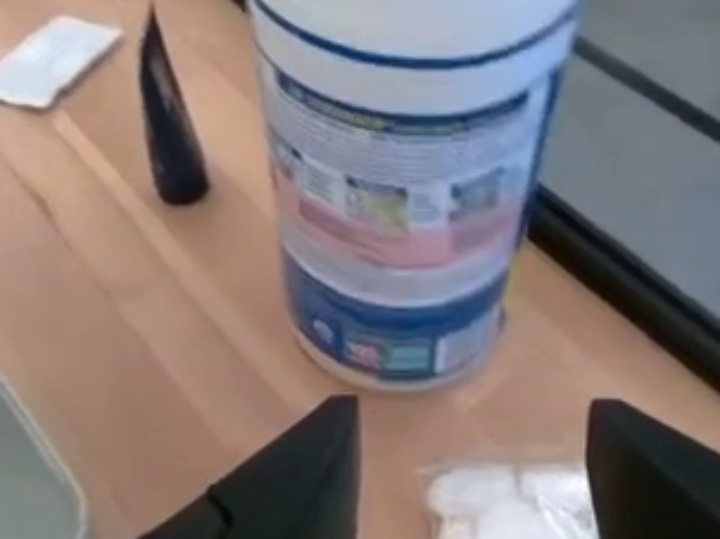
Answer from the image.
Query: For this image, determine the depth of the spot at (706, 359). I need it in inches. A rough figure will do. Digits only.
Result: 14
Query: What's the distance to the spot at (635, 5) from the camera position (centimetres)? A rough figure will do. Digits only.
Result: 211
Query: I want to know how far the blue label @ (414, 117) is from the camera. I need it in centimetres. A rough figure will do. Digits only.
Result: 23
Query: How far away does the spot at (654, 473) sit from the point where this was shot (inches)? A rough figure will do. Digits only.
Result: 3
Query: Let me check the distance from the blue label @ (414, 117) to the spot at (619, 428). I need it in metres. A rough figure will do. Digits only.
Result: 0.15
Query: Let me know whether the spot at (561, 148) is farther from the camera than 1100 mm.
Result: Yes.
